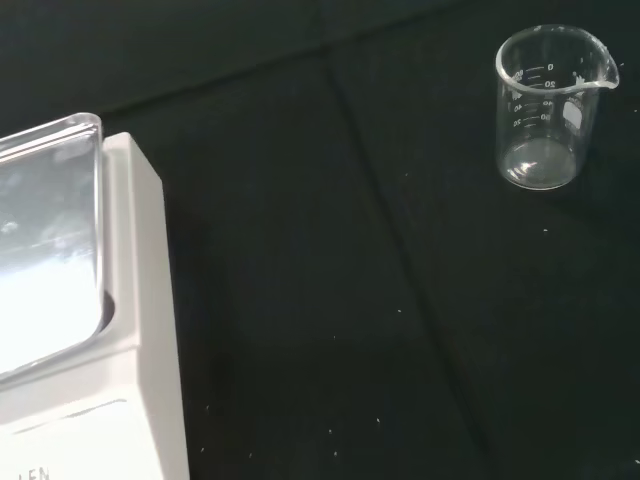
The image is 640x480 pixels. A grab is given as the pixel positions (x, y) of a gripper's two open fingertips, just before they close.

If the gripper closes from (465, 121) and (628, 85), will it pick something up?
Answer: Yes

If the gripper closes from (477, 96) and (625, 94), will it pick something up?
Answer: Yes

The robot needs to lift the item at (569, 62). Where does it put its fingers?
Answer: [[473, 97], [633, 104]]

